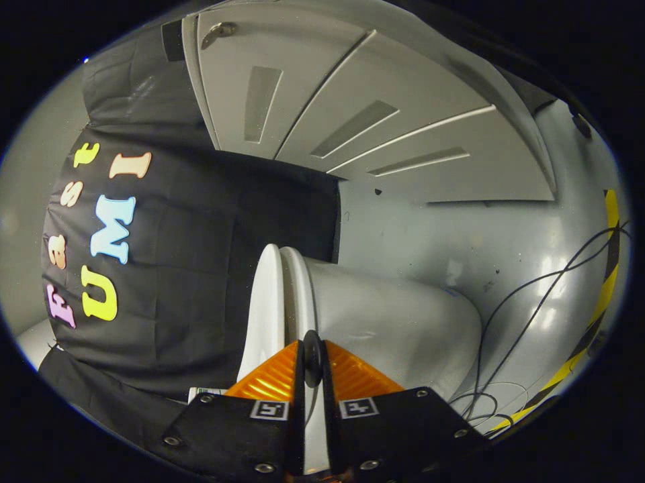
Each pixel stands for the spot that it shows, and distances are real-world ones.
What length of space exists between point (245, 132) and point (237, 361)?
45.55 inches

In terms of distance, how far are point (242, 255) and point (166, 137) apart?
844 mm

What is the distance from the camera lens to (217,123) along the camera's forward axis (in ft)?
0.882

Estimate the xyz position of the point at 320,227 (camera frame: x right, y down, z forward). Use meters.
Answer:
(-0.008, -0.085, 1.172)

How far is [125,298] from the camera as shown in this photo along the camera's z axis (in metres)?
0.723

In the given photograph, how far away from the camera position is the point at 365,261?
87.3 cm

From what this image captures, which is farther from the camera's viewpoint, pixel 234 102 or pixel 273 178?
pixel 273 178

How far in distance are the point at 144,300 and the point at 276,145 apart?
1015mm

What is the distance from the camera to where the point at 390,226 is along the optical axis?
74.6cm

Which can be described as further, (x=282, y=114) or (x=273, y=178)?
(x=273, y=178)

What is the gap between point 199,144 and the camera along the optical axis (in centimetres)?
89.4

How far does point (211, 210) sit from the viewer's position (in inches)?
37.21

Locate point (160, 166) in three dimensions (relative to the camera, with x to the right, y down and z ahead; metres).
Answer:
(-0.810, -0.456, 0.832)

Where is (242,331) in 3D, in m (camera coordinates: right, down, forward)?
(-0.391, 0.509, 0.957)

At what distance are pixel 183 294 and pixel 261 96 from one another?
1.004m

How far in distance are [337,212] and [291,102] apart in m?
1.020

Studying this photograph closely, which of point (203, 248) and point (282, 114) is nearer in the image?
point (282, 114)

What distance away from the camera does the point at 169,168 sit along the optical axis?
85.5 cm

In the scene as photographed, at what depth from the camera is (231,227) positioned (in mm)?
981

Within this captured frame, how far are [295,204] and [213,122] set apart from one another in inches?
33.77

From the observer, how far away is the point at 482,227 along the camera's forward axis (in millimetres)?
419
